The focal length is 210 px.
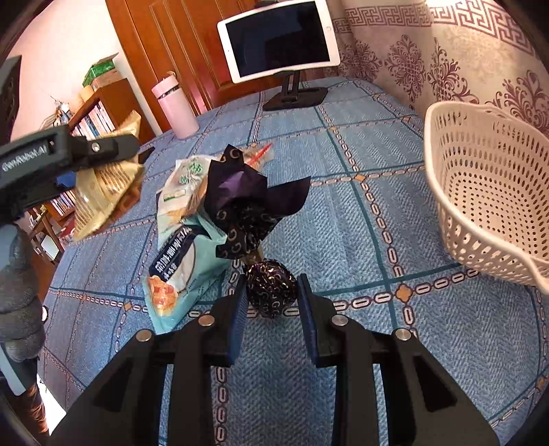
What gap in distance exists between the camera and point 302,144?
0.901 ft

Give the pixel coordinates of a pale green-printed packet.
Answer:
(185, 192)

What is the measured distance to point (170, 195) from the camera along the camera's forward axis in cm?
24.2

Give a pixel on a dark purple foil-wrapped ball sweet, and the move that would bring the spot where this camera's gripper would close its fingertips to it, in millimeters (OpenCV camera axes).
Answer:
[271, 286], offset (-2, -3, -17)

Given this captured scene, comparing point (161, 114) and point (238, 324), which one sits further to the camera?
point (161, 114)

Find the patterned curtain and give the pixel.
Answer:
(446, 62)

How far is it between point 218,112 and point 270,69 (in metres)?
0.235

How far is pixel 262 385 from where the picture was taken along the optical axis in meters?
0.106

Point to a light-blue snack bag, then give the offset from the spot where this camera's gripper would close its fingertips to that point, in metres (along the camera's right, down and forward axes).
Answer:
(178, 274), offset (-0.077, 0.003, 0.027)

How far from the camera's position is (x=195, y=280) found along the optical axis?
0.498ft

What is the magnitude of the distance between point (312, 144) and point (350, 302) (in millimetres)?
214

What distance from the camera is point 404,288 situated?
120 mm

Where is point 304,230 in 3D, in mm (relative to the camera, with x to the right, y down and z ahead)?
(27, 3, 179)

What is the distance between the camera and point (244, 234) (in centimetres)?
9.6

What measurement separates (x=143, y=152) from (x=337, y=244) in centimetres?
60.2

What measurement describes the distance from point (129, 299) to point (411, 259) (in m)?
0.270

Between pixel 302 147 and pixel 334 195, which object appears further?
pixel 302 147

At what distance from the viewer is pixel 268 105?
0.427 metres

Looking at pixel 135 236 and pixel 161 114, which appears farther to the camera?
pixel 161 114

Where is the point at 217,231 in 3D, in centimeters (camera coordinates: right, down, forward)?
(-4.4, 0.4, 16.4)

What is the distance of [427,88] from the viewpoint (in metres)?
0.228
